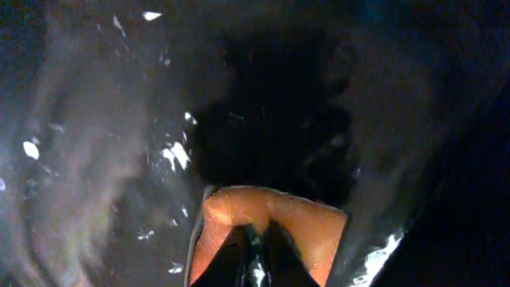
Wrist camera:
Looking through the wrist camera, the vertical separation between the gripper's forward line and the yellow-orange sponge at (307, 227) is 0.3 in up.
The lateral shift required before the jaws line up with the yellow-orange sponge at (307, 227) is 0.7 in to the right.
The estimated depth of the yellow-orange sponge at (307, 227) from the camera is 3.5 in.
